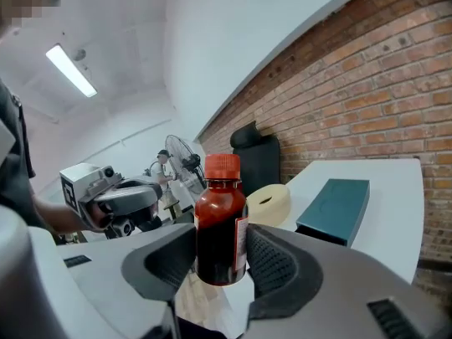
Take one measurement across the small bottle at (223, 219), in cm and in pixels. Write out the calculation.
Actual size ≈ 3.9 cm
Edge pixels: (195, 221), (246, 218)
Size in the image = sqrt((246 - 195)^2 + (221 - 218)^2) = 51 px
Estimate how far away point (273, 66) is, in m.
0.68
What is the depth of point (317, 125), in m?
0.64
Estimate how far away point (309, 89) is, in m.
0.58
